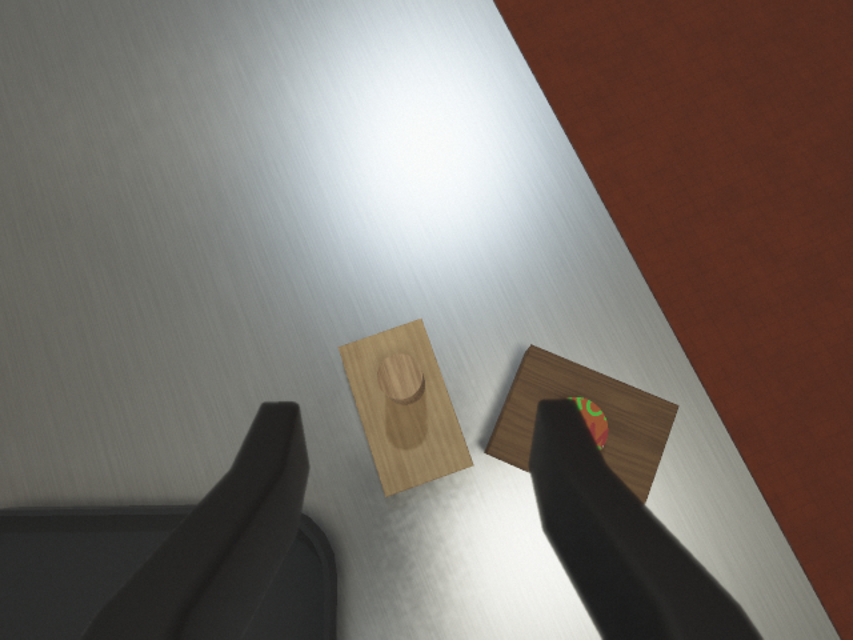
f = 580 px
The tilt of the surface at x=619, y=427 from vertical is 90 degrees.
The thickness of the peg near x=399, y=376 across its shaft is 2.1 centimetres.
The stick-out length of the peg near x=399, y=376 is 3.5 centimetres.
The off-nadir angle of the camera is 13 degrees.
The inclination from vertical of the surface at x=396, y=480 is 90 degrees.
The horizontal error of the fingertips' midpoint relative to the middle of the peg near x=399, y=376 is 3.4 centimetres.
